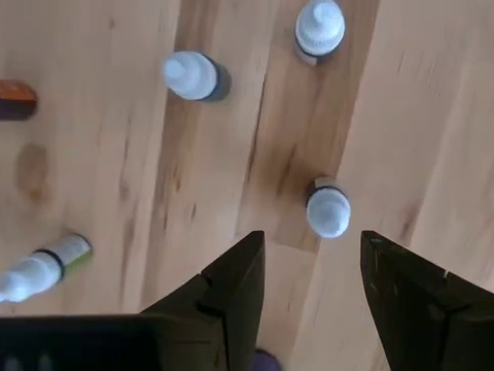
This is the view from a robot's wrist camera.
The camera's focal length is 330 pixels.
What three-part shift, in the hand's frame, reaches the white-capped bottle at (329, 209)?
right by 6 mm, up by 4 mm, forward by 18 mm
